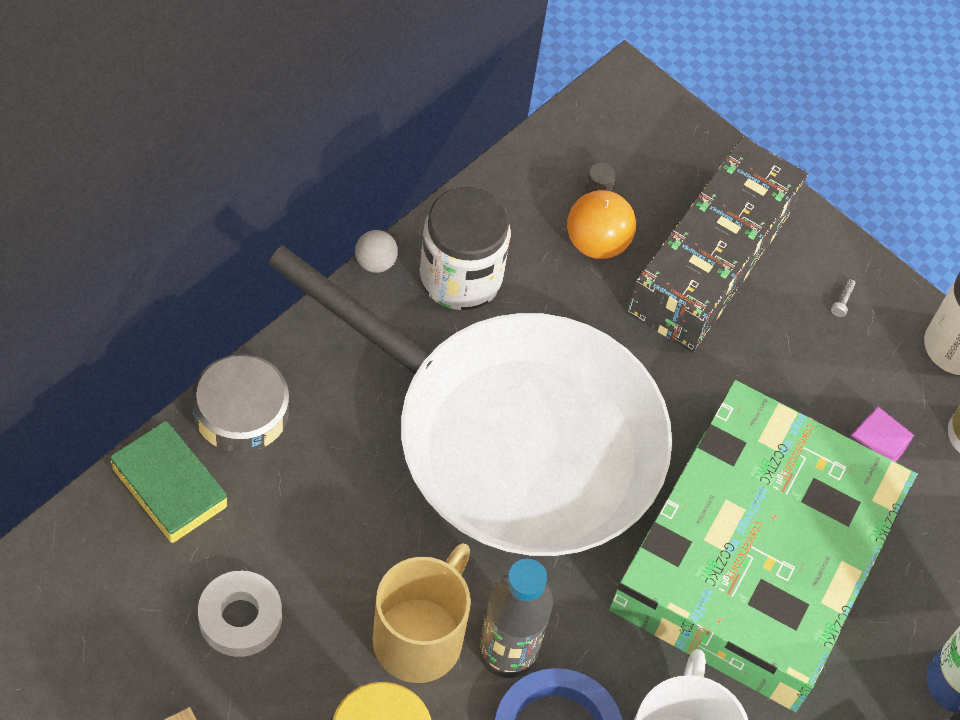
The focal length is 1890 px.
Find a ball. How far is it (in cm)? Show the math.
Position in the image: (376, 251)
Opposite edges: (367, 232), (385, 269)
Size in the image = √((385 − 367)² + (269 − 232)²) = 41 px
True size ≈ 3.8 cm
Depth = focal length × true size ÷ size in the image = 1890 × 3.8 ÷ 41 = 175.2 cm
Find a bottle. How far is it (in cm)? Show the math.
Position in the image: (516, 620)
Opposite edges: (487, 610), (546, 625)
Size in the image = √((546 − 487)² + (625 − 610)²) = 61 px
True size ≈ 4.8 cm
Depth = focal length × true size ÷ size in the image = 1890 × 4.8 ÷ 61 = 148.7 cm
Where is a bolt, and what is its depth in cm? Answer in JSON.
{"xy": [842, 302], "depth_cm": 179.3}
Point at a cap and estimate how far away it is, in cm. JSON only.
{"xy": [600, 178], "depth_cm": 182.3}
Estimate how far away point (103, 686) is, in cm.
156.1
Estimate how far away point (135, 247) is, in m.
1.697
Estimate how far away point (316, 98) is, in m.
1.768
